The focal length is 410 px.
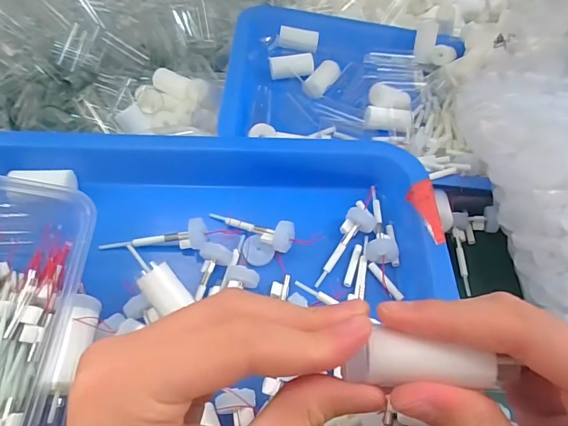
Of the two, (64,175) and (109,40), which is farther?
(109,40)

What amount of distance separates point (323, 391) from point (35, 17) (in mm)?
527

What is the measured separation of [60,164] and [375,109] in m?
0.257

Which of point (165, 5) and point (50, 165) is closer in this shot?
point (50, 165)

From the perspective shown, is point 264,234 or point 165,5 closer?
point 264,234

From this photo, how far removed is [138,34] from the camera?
0.452 m

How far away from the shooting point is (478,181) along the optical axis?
0.313m

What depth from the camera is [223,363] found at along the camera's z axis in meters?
0.116

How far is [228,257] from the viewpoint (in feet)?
0.874

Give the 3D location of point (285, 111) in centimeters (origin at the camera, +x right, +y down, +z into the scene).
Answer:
(0.1, -9.1, 37.2)

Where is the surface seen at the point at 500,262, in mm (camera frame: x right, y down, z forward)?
(158, 36, 299)

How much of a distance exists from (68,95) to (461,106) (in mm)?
393

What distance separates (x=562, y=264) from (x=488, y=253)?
6.1 centimetres

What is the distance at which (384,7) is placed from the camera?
49.4 centimetres

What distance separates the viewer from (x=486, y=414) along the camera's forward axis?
13.0cm

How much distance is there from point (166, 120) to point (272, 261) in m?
0.158

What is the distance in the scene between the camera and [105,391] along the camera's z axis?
10.9 cm

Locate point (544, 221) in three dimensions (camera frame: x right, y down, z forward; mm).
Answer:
(164, 5, 259)

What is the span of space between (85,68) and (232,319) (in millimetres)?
426

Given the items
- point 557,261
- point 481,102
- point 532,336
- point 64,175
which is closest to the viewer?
point 532,336

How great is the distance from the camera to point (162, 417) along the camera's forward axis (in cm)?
11.2

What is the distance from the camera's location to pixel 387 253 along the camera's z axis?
270 mm

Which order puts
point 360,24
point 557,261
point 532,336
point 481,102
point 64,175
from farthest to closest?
1. point 360,24
2. point 481,102
3. point 64,175
4. point 557,261
5. point 532,336
